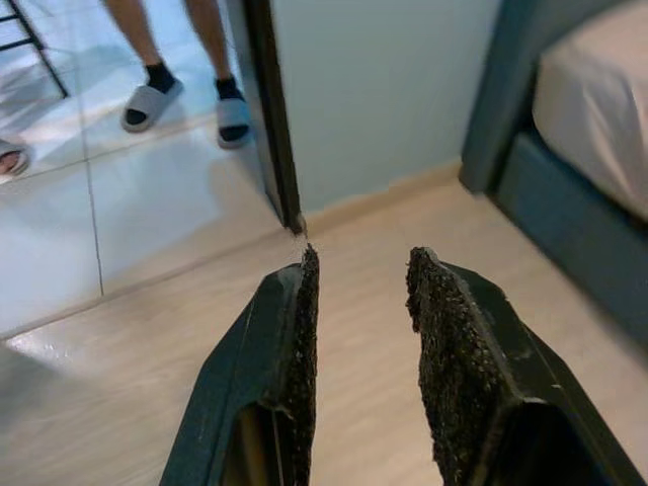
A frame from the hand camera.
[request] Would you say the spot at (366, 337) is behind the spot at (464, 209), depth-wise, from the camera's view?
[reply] No
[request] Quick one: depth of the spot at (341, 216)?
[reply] 0.945 meters.
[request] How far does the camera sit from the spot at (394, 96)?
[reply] 0.780 meters from the camera.
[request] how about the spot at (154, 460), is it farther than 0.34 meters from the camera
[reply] Yes
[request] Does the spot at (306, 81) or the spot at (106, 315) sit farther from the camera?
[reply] The farther one is the spot at (106, 315).
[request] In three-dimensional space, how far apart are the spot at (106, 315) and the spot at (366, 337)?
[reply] roughly 0.542 meters
